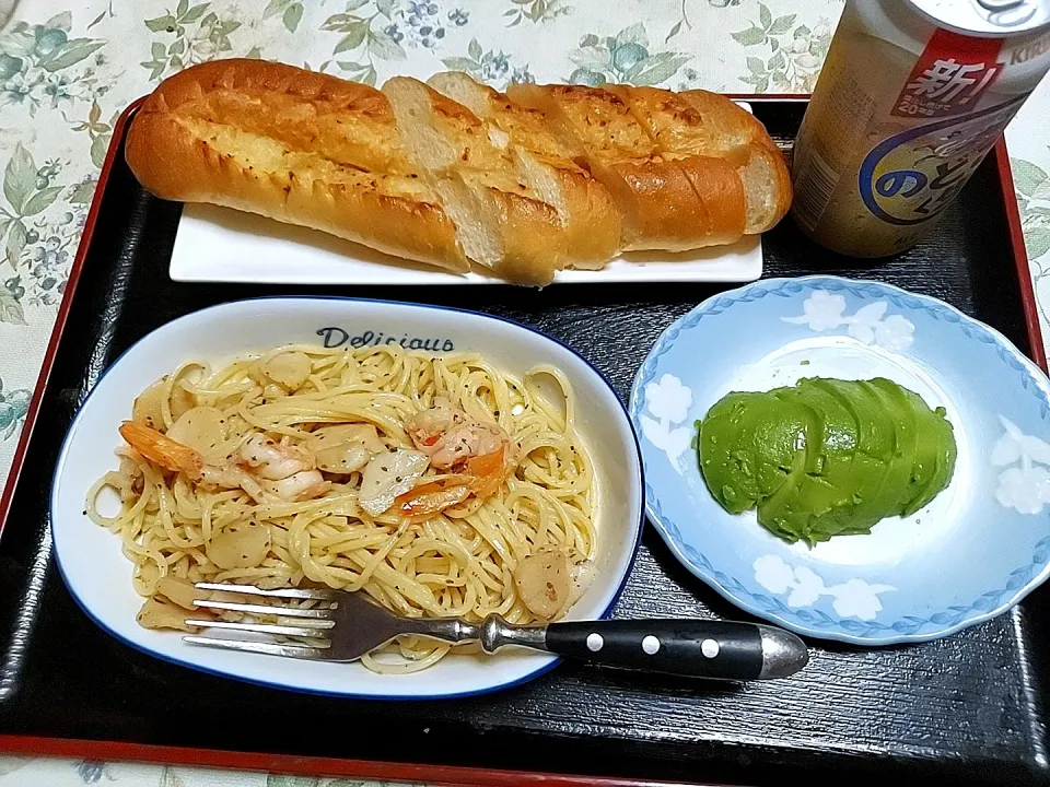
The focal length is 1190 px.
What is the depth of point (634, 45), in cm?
57.7
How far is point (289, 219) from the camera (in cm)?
48.5
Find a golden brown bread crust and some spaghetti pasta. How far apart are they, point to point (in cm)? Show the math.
Golden brown bread crust: at (470, 191), depth ≈ 47.0 cm
Spaghetti pasta: at (358, 485), depth ≈ 43.4 cm
Offset across the image ≈ 12.0 cm
Depth offset = 47.0 − 43.4 = 3.6 cm
Straight-line distance = √(offset across the image² + depth offset²) = √(12.0² + 3.6²) = 12.5 cm
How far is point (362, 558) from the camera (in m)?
0.42
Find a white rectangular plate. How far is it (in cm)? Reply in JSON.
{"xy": [349, 261], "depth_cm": 48.7}
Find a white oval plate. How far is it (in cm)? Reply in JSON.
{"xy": [331, 328], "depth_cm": 44.9}
